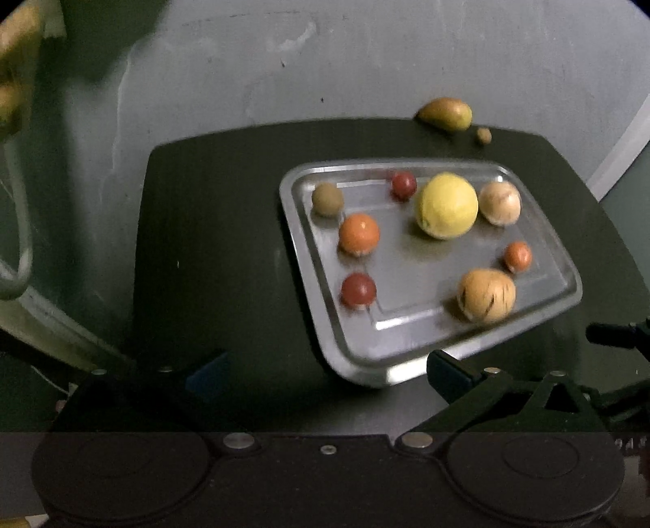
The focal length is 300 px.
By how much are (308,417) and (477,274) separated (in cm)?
16.1

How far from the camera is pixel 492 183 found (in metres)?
0.279

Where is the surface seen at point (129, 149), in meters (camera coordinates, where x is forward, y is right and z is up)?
(0.280, -0.241, 0.155)

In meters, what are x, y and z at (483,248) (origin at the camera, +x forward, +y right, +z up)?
(0.285, 0.159, 0.032)

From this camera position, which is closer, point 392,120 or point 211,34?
point 211,34

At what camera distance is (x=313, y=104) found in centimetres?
32.8

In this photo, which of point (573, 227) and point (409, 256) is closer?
point (409, 256)

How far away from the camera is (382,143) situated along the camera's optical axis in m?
0.346

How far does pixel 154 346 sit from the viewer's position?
0.645 ft

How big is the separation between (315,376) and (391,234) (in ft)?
0.481

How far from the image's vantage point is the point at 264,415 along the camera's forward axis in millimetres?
187

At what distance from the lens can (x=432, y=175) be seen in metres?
0.313

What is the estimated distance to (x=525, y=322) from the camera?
0.771 ft

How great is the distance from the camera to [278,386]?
0.650ft

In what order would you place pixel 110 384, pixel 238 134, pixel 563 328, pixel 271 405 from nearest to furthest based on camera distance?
1. pixel 110 384
2. pixel 271 405
3. pixel 563 328
4. pixel 238 134

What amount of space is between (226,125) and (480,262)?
32.5cm

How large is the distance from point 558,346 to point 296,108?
401 mm

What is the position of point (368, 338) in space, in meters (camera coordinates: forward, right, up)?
(0.224, 0.028, -0.045)

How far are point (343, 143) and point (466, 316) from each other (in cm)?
23.6

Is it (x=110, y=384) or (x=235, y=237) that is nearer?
(x=110, y=384)

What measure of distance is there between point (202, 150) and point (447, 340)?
321mm

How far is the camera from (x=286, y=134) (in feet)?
1.080

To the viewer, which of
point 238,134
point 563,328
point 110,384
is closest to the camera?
point 110,384
